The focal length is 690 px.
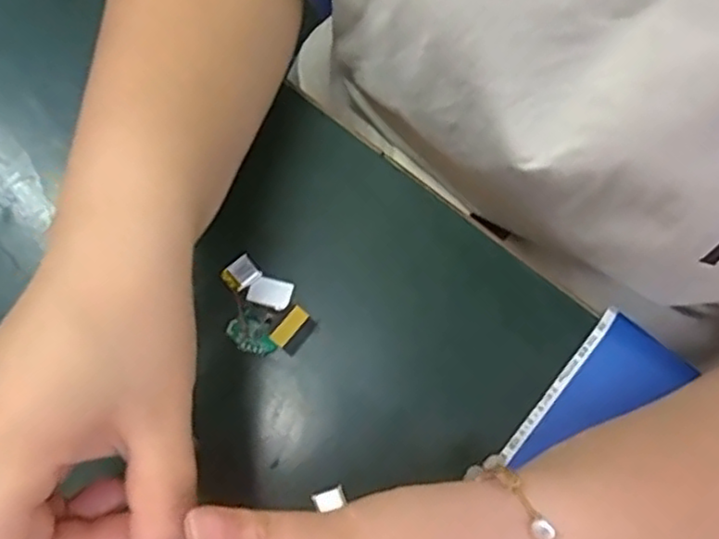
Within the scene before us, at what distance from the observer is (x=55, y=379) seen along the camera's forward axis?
0.667 feet

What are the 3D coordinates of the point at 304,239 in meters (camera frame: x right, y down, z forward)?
(-0.038, -0.021, 0.478)

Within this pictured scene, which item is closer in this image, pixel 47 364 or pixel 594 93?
pixel 47 364

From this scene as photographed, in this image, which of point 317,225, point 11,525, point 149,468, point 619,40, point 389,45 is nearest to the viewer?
point 11,525

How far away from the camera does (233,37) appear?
0.309m

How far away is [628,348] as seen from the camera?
33.8 cm

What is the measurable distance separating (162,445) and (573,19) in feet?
0.660

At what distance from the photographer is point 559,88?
0.253 meters

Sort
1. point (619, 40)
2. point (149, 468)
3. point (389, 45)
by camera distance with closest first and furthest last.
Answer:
point (149, 468) → point (619, 40) → point (389, 45)

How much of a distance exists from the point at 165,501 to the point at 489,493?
4.29 inches

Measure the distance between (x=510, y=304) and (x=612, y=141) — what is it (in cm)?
24.6

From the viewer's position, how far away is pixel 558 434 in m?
0.324

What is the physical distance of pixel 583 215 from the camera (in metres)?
0.288

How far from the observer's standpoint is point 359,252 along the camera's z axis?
1.597 feet

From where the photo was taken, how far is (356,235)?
19.12 inches

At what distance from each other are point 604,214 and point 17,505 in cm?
22.9

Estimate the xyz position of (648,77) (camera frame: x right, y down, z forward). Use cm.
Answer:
(9.8, -6.5, 23.4)

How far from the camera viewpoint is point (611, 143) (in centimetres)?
24.7

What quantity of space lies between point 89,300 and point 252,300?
0.137 meters

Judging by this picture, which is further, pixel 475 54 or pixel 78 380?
pixel 475 54

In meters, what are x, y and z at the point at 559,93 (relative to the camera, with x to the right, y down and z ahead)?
(0.074, -0.065, 0.254)

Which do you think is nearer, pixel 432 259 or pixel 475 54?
pixel 475 54

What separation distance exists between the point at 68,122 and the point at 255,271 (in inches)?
5.77
